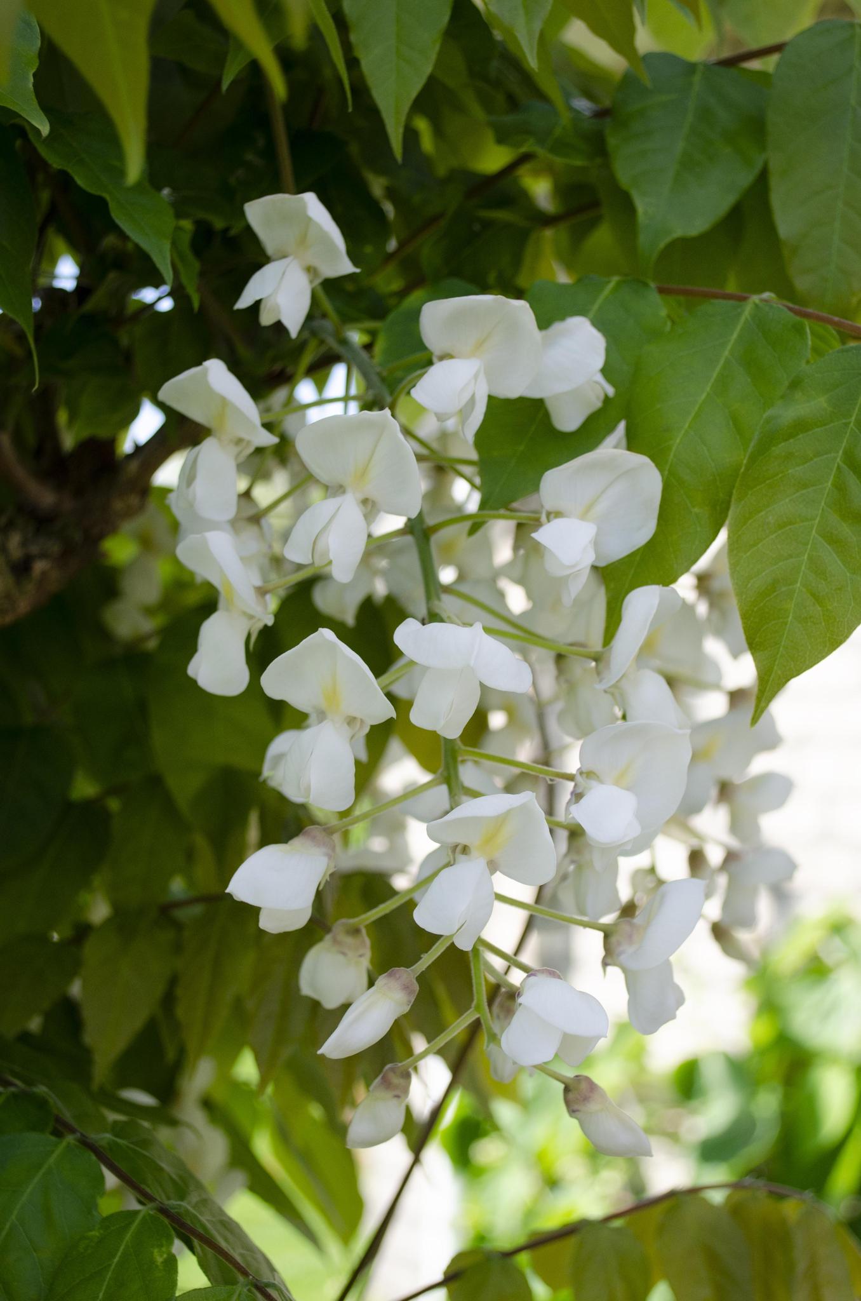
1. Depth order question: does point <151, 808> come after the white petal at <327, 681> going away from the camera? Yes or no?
yes
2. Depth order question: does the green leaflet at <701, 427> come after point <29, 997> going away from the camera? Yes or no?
no
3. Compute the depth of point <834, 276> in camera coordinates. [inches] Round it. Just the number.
12
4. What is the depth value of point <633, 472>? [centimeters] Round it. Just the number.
27
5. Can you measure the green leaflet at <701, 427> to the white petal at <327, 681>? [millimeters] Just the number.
75
